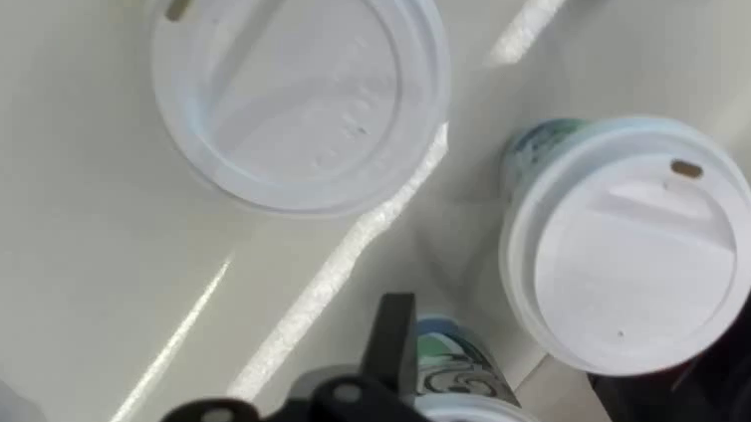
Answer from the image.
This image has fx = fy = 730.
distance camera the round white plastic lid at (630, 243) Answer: Depth: 9.3 in.
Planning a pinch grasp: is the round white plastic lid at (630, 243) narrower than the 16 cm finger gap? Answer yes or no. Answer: Yes
